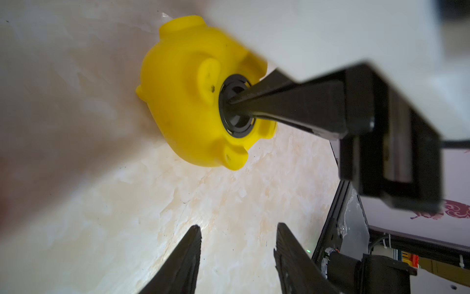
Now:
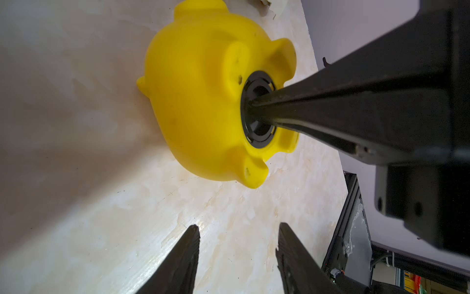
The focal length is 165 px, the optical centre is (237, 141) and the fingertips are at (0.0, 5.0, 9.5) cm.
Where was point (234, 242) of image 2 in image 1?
[227, 217]
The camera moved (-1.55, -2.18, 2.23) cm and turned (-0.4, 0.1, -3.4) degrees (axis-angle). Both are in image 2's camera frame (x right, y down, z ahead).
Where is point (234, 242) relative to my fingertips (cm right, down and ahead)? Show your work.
Same point in image 1: (227, 217)
Lens distortion: small
With the camera's turn undone = (227, 217) rotated by (0.4, -0.1, 3.4) degrees = (222, 215)
Parallax in y = 215 - 242 = -27 px
Pixels from centre = 215 - 141 = 74 px
Depth = (focal length * move down - pixels from centre * move ahead) / parallax = (165 * (-2.18) - 74 * 2.23) / (-27) = (-359.7 - 165.02) / (-27) = -524.72 / (-27) = 19.4 cm
Right of the camera ≈ -0.4 cm
Down from the camera ≈ 11.3 cm
From the fingertips = (right, down, depth) - fingertips = (-0.4, 11.3, 19.4) - (0.0, 5.0, 9.5) = (-0.4, 6.3, 9.9) cm
Would the fingertips close on that exact spot? no
